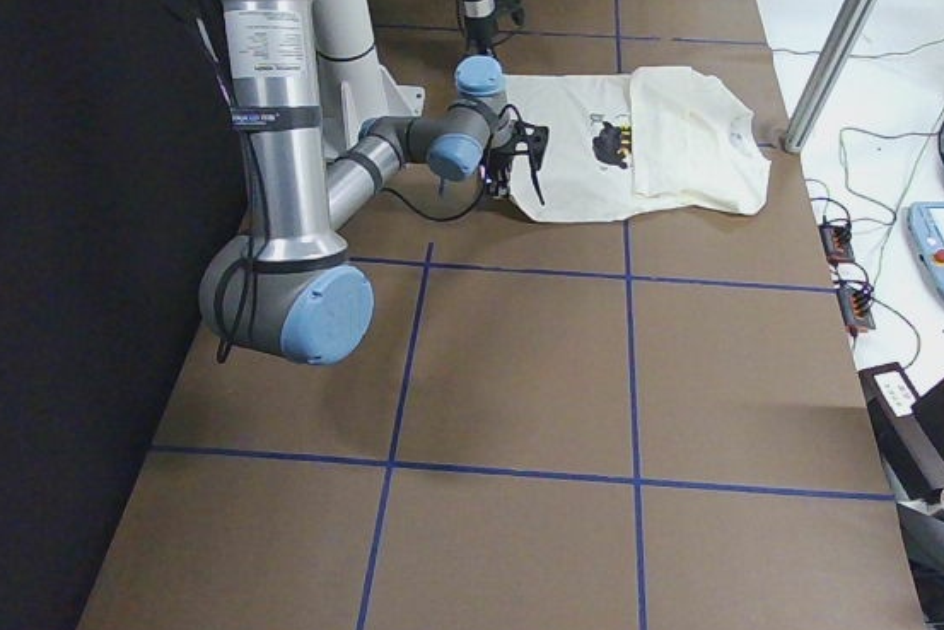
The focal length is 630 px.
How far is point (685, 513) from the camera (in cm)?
97.9
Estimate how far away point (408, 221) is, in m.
1.317
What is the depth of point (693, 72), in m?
1.583
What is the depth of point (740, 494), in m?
0.991
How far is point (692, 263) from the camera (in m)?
1.253
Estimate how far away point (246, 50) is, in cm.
62.0
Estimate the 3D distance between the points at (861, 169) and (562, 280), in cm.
87.4
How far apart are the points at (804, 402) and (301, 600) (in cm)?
86.5
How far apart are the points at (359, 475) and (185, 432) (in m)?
0.308
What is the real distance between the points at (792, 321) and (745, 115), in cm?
57.7
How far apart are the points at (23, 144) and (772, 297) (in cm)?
120.2
